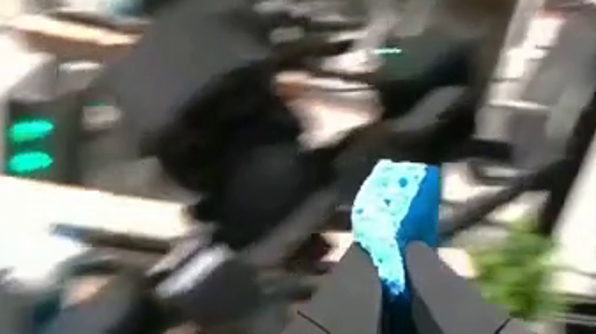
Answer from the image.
Operator: Estimate how far the spot at (x=181, y=269) lies from the spot at (x=78, y=135) in the physical scene.
Robot: ~74.8 inches
Operator: Camera distance of the spot at (x=356, y=276)?
Robot: 3.5 inches from the camera.
Operator: need distance the spot at (x=239, y=258) to the spot at (x=356, y=276)
Robot: Estimated: 5.0 inches.
Operator: Find the depth of the spot at (x=168, y=241).
Robot: Around 28.8 inches.
Operator: What's the distance from my viewpoint to the spot at (x=239, y=258)?
Robot: Roughly 8.3 inches.
